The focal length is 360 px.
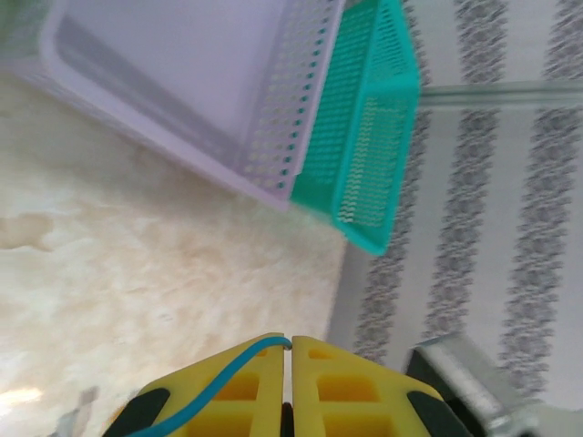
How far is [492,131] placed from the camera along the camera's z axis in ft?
2.390

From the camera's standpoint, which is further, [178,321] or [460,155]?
[460,155]

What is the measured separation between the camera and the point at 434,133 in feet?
2.582

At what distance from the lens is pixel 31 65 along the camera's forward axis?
192 millimetres

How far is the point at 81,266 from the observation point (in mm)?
280

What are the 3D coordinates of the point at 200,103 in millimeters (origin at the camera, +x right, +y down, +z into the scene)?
(-85, -118, 358)

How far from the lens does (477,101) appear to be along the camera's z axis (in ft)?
2.434

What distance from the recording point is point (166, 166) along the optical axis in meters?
0.336

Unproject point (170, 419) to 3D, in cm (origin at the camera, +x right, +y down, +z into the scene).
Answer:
(-1.8, 3.0, 5.5)

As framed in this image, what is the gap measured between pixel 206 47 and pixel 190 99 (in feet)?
0.185

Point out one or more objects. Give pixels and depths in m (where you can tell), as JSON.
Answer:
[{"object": "blue cable", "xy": [209, 388]}, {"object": "lavender basket", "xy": [182, 92], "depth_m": 0.338}]

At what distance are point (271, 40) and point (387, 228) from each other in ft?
1.185

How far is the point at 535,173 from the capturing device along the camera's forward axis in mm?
675

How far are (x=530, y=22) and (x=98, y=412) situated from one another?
76.7cm

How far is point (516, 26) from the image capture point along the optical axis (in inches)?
22.36

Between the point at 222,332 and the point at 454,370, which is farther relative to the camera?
the point at 222,332

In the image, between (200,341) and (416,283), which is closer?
(200,341)

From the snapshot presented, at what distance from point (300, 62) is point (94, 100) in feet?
0.915
